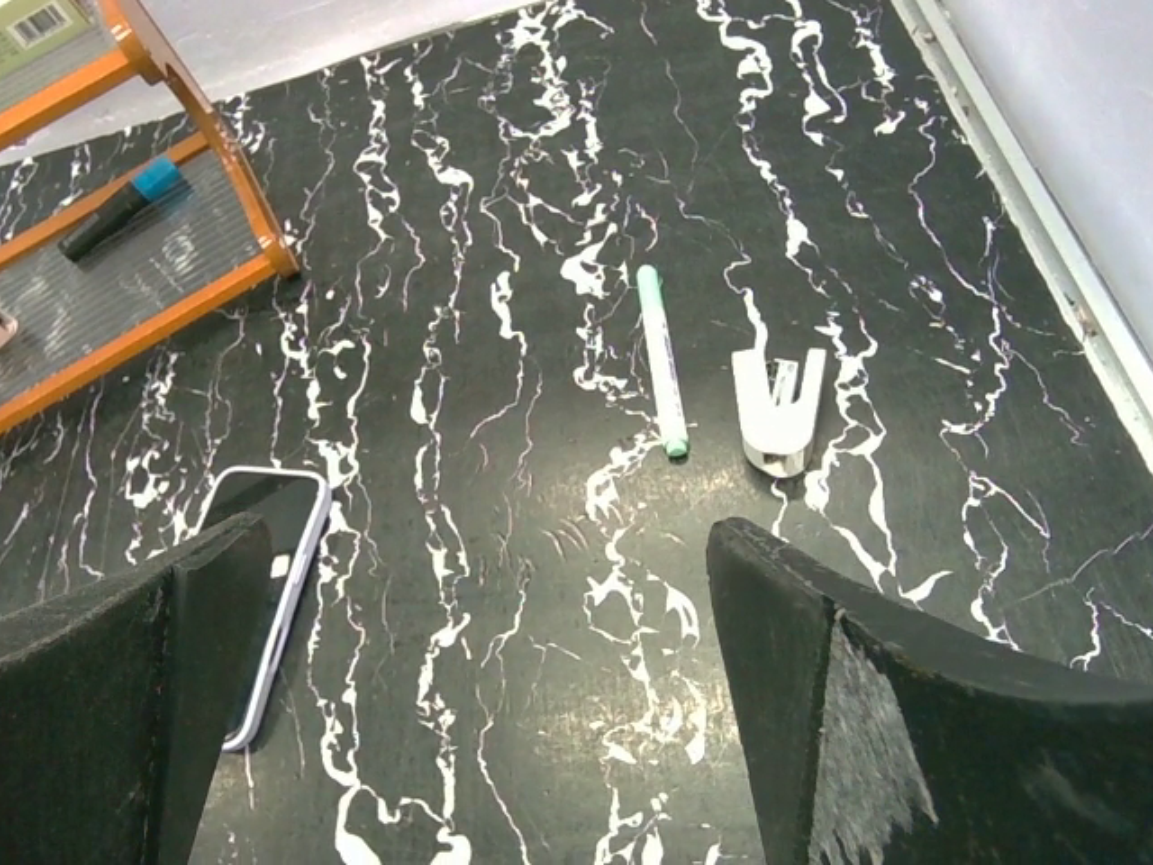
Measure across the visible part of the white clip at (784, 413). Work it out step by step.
True span ≈ 3.6 cm
Edges: (738, 415), (816, 413)
Span in the image = √((816 − 738)² + (415 − 413)²) = 78 px
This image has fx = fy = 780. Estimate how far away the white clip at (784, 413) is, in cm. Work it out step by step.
Distance from the camera = focal length × true span ÷ span in the image = 780 × 3.6 ÷ 78 = 36.0 cm
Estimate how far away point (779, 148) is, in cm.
48.8
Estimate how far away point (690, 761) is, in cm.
33.6
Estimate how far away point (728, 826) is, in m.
0.321
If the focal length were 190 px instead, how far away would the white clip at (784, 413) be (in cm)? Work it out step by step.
Distance from the camera = focal length × true span ÷ span in the image = 190 × 3.6 ÷ 78 = 8.8 cm
